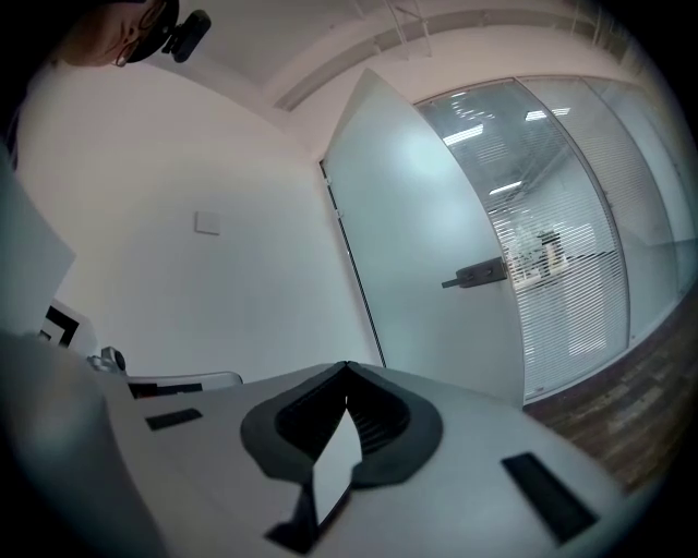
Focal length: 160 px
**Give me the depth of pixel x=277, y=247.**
~726 mm

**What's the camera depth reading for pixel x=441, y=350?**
~696 mm

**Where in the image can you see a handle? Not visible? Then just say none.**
x=477, y=274

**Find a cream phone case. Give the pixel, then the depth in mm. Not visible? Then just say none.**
none

